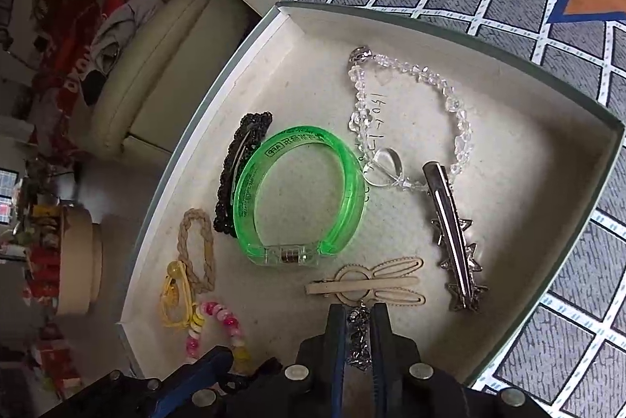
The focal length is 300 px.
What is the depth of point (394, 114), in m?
0.141
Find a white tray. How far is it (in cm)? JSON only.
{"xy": [547, 145], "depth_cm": 10.9}
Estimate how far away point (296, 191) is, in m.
0.161
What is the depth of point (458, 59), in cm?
11.4
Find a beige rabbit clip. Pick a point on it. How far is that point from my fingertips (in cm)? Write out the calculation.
Where the fingertips would meet: pixel (357, 321), depth ≈ 12.9 cm
Beige rabbit clip: pixel (386, 283), depth ≈ 13.3 cm
Ahead = object depth - fingertip depth = 13.3 - 12.9 = 0.4 cm
Right of the fingertips ≈ 1.3 cm
Down from the fingertips ≈ -1.6 cm
Total distance = √(ahead² + right² + down²) = √(0.4² + 1.3² + (-1.6)²) = 2.1 cm
